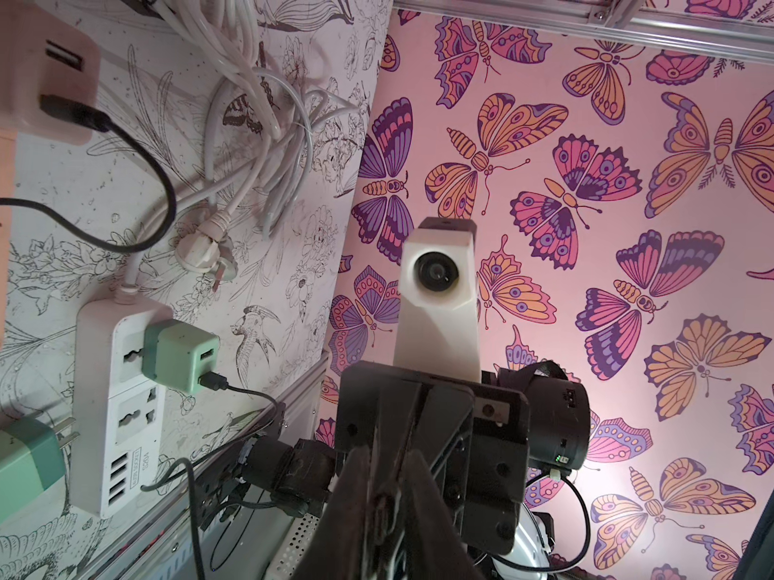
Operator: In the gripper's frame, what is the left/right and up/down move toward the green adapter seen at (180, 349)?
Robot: 15.0 cm left, 5.7 cm down
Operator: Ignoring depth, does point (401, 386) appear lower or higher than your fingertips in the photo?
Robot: higher
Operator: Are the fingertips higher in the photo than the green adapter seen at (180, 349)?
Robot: no
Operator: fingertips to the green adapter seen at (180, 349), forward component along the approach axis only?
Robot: 12.7 cm
